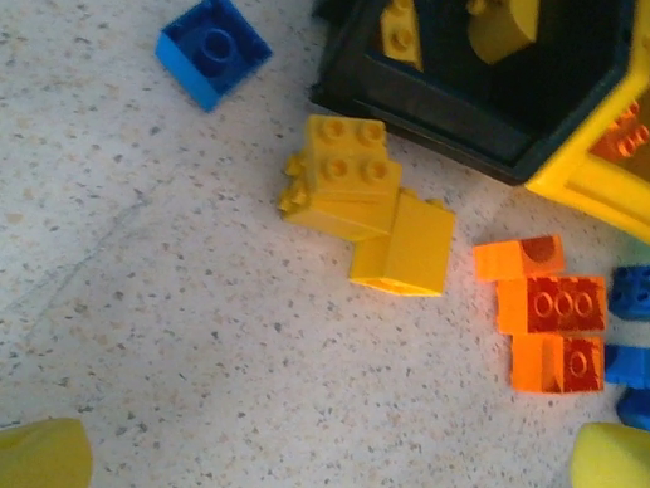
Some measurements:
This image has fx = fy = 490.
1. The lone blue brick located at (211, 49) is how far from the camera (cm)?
19.8 cm.
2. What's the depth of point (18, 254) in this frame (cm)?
17.4 cm.
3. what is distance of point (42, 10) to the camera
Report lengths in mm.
186 mm.
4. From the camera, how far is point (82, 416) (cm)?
17.8 cm.
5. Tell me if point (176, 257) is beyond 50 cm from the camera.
No.
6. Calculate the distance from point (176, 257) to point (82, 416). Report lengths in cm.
6.9 cm.
